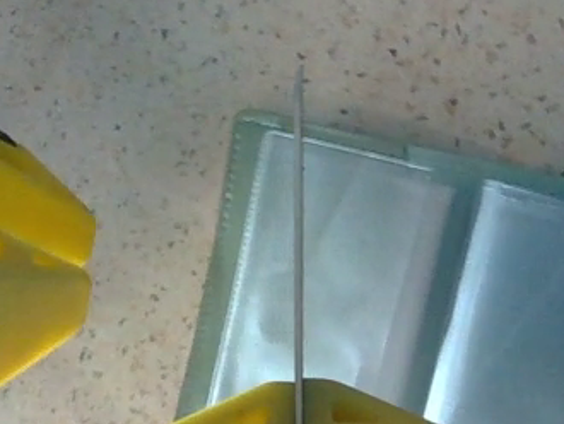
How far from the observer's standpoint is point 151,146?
238mm

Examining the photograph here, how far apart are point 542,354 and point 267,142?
101 millimetres

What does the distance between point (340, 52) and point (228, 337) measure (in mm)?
92

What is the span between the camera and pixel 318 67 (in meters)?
0.19

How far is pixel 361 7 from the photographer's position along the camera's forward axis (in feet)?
0.60

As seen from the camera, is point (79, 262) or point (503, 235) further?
point (79, 262)

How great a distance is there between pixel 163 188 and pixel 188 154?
1.7 centimetres

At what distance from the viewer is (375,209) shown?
0.18 m

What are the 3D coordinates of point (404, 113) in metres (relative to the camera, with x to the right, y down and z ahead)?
(0.032, -0.026, 0.175)

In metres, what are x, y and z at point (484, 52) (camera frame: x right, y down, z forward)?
(0.050, -0.039, 0.162)

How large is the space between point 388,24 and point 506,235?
6.8cm

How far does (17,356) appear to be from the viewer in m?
0.14

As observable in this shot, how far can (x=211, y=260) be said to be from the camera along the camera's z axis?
0.715 ft

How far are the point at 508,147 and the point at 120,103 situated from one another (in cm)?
14.9

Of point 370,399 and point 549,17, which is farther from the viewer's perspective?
point 549,17

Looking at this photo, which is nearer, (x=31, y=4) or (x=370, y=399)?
(x=370, y=399)

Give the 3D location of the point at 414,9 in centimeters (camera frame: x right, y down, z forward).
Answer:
(3.5, -5.4, 17.4)

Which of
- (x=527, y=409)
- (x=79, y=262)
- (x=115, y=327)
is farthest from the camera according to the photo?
(x=115, y=327)

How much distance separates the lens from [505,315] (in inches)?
5.71

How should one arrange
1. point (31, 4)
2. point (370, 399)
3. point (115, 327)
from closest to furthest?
point (370, 399), point (115, 327), point (31, 4)

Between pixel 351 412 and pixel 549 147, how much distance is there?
96 millimetres

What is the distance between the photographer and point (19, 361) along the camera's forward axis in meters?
0.14

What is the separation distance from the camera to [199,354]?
220 millimetres
